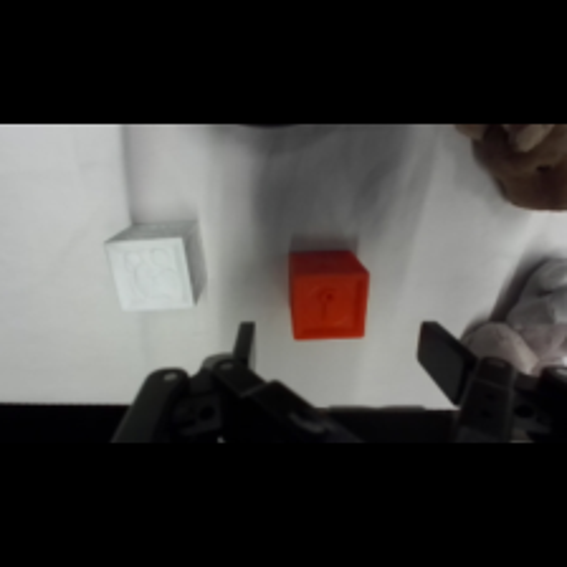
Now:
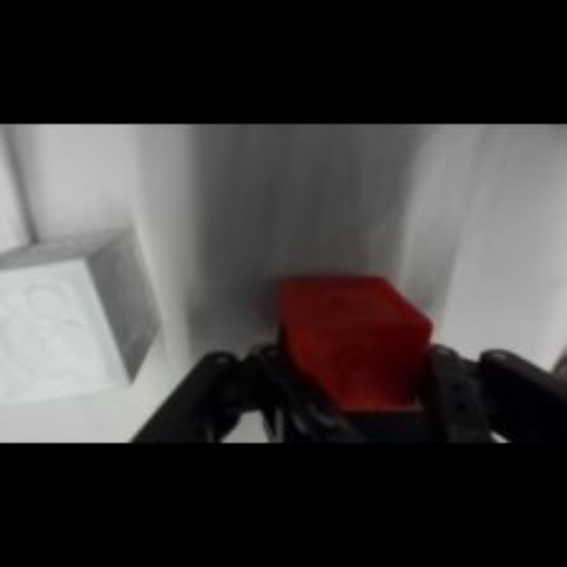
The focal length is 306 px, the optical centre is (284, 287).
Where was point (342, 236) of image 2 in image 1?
[321, 235]
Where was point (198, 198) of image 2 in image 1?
[237, 206]
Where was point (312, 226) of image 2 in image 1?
[303, 227]
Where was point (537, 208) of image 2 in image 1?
[444, 227]
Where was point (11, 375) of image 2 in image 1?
[135, 295]
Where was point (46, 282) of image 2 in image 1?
[161, 247]
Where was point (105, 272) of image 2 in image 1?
[187, 244]
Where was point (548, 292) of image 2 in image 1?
[453, 281]
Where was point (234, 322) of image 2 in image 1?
[251, 282]
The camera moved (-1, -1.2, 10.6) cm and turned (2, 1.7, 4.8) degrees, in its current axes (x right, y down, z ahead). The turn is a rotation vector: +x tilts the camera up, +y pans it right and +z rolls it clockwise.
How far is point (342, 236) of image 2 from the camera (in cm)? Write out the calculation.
Same point in image 1: (321, 235)
Lens distortion: small
Corrected for the turn = (321, 235) rotated by (-2, -1.7, -4.8) degrees = (308, 244)
Parallax in x = 308 - 342 = -34 px
Pixels from centre = 308 - 284 = 24 px
Depth = (focal length * move right - pixels from centre * move ahead) / parallax = (306 * (-1) - 24 * 10.6) / (-34) = (-306 - 254.4) / (-34) = -560.4 / (-34) = 16.5 cm
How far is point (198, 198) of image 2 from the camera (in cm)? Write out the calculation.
Same point in image 1: (237, 206)
Lens distortion: small
Corrected for the turn = (237, 206) rotated by (-2, -1.7, -4.8) degrees = (222, 221)
Parallax in x = 222 - 198 = 24 px
Pixels from centre = 222 - 284 = -62 px
Depth = (focal length * move right - pixels from centre * move ahead) / parallax = (306 * (-1) - (-62) * 10.6) / 24 = (-306 - (-657.2)) / 24 = 351.2 / 24 = 14.6 cm
